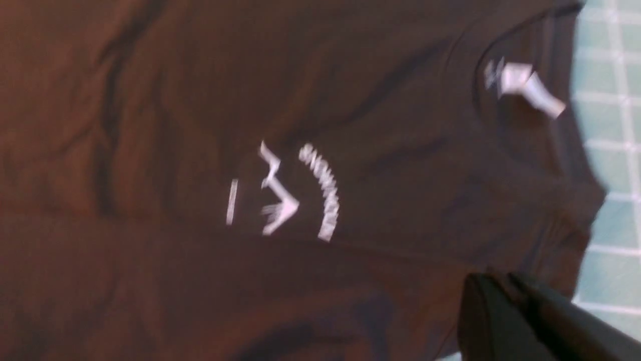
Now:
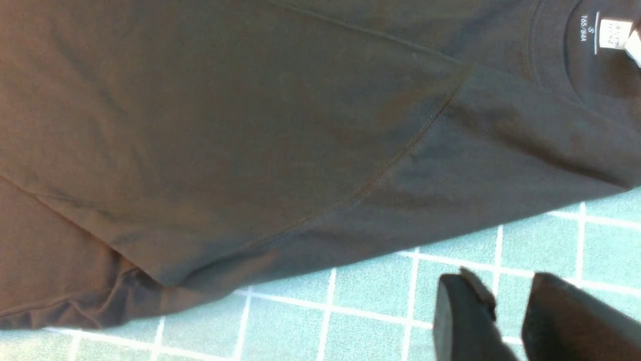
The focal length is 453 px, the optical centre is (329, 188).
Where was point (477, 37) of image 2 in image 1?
[397, 86]
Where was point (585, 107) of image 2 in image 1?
[493, 144]
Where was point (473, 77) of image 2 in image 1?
[395, 120]
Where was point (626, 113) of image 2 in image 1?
[529, 147]
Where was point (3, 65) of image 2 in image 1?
out of view
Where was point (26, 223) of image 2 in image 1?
out of view
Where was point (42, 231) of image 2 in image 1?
out of view
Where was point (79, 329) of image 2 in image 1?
out of view
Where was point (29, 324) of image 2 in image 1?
out of view
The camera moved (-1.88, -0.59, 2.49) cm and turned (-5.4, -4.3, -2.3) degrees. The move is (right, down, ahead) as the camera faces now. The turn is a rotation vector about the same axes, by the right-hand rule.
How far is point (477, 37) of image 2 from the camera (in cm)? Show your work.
Same point in image 1: (397, 86)
Lens distortion: small
Corrected for the turn = (397, 86) rotated by (5.4, 4.3, 2.3) degrees = (440, 42)
Shift in x = 440 - 477 = -37 px
Pixels from centre = 440 - 329 = 111 px
Depth = (focal length × move right - pixels from centre × move ahead) / shift = (453 × (-1.88) - 111 × 2.49) / (-37) = (-851.64 - 276.39) / (-37) = -1128.03 / (-37) = 30.5 cm
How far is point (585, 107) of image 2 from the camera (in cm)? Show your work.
Same point in image 1: (493, 144)
Lens distortion: small
Corrected for the turn = (493, 144) rotated by (5.4, 4.3, 2.3) degrees = (538, 106)
Shift in x = 538 - 585 = -47 px
Pixels from centre = 538 - 329 = 209 px
Depth = (focal length × move right - pixels from centre × move ahead) / shift = (453 × (-1.88) - 209 × 2.49) / (-47) = (-851.64 - 520.41) / (-47) = -1372.05 / (-47) = 29.2 cm
